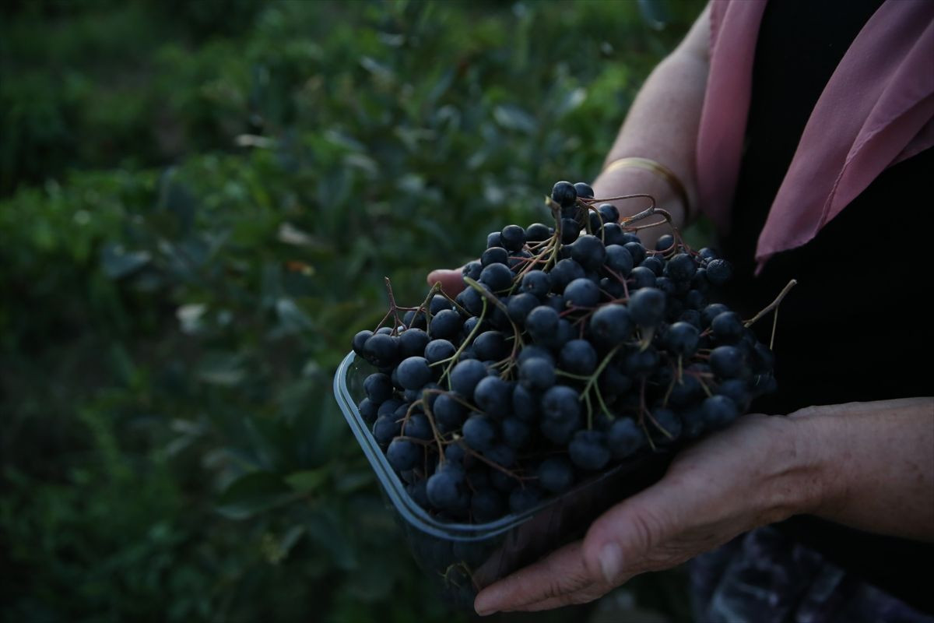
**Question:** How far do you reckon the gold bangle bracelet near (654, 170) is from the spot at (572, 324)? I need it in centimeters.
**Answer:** That's roughly 24.4 centimetres.

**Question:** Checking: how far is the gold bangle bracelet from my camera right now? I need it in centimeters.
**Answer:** Around 68.5 centimetres.

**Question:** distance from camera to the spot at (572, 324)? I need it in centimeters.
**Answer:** It's about 47.8 centimetres away.

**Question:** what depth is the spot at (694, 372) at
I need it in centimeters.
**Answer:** Close to 48.0 centimetres.

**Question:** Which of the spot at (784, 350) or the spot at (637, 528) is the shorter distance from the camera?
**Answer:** Should be the spot at (637, 528).

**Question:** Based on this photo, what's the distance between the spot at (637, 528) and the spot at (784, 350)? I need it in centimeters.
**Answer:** It's about 23.1 centimetres.

